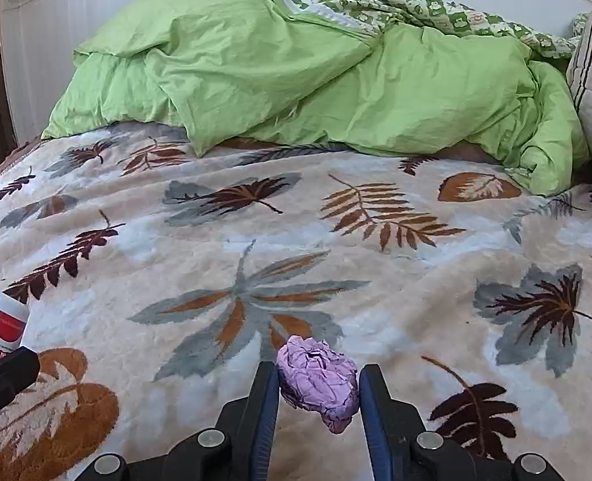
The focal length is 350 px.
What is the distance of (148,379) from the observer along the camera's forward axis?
196mm

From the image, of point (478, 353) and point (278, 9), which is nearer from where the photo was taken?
point (478, 353)

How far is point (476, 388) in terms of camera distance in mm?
188

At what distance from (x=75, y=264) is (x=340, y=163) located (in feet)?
1.18

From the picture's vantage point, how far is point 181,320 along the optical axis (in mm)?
243

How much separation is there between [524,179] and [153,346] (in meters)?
0.56

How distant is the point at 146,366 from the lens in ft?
0.67

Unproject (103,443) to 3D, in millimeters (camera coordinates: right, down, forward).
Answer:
(-113, 112, 153)

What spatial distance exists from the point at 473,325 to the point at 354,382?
0.17 m

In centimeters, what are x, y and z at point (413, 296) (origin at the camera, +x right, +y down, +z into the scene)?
(8.8, 4.1, 25.0)

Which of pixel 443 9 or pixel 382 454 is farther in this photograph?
pixel 443 9

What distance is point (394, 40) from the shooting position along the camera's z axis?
0.54 m

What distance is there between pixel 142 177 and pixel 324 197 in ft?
0.80

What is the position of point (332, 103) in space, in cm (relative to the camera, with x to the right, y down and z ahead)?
(5.6, -22.8, 54.3)

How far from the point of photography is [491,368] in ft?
0.66

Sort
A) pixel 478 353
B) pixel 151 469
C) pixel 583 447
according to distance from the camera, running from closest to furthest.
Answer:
pixel 151 469, pixel 583 447, pixel 478 353

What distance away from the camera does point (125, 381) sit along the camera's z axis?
7.60 inches

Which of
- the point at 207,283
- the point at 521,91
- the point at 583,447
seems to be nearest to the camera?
the point at 583,447

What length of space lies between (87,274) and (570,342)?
424 millimetres

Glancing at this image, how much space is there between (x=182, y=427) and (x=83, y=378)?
0.274 ft

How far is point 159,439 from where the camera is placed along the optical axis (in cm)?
16.0

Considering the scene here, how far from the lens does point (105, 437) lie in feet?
0.51

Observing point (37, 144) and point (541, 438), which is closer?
point (541, 438)
